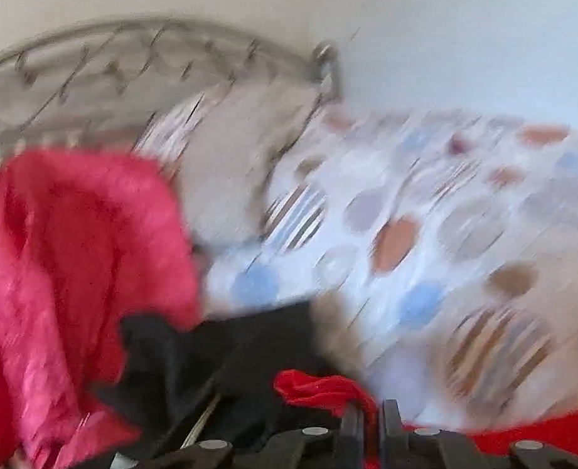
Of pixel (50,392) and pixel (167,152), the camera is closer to pixel (50,392).
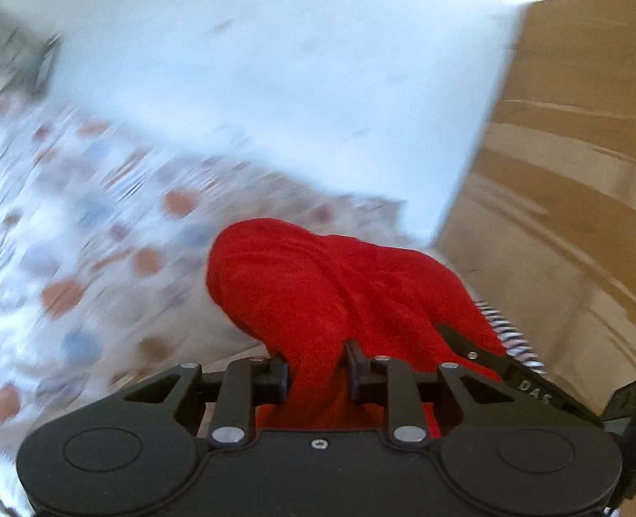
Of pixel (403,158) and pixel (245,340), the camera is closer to pixel (245,340).
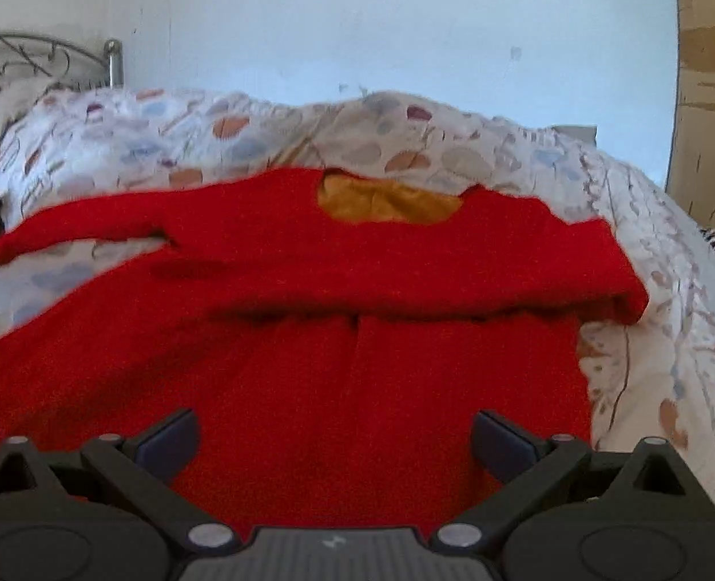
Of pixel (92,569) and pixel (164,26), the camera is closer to pixel (92,569).
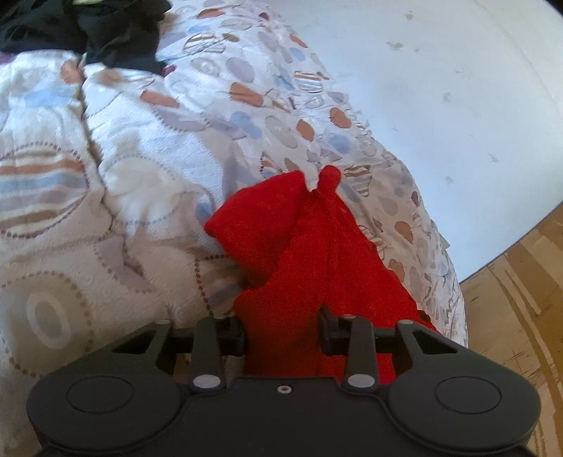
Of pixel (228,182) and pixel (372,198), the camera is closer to pixel (228,182).
